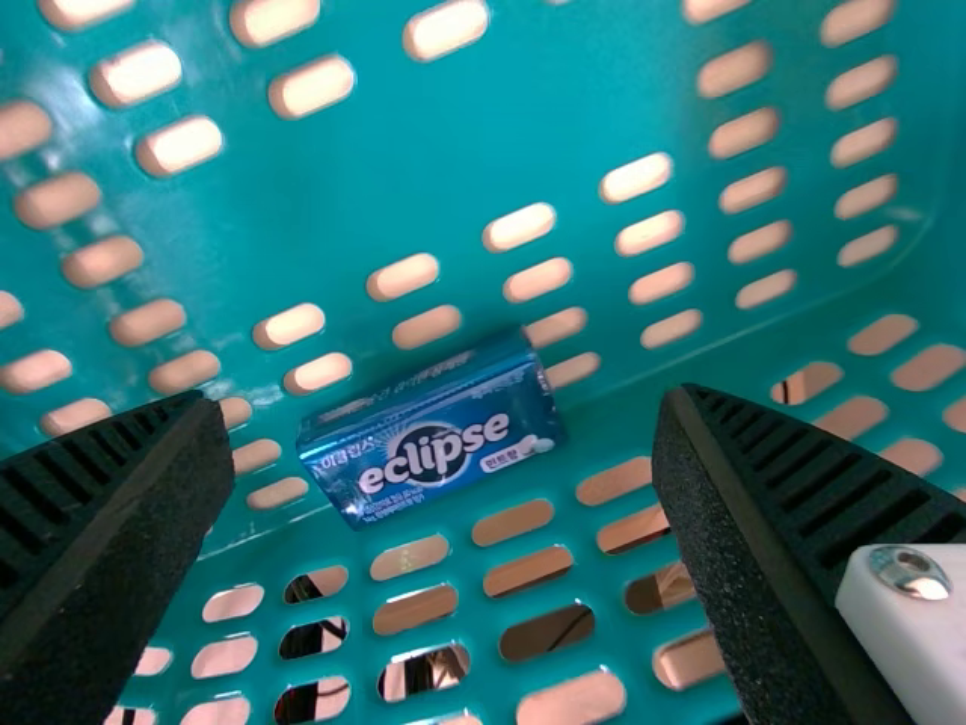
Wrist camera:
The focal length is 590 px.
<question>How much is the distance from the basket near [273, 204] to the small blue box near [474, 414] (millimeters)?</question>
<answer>approx 82 millimeters</answer>
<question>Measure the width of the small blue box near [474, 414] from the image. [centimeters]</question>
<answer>My estimate is 3.8 centimeters.</answer>
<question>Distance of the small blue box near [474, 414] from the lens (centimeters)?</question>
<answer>17.6 centimeters.</answer>
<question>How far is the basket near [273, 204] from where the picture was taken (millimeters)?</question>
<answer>Approximately 161 millimeters.</answer>
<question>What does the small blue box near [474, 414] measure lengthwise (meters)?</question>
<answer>About 0.076 meters, I think.</answer>
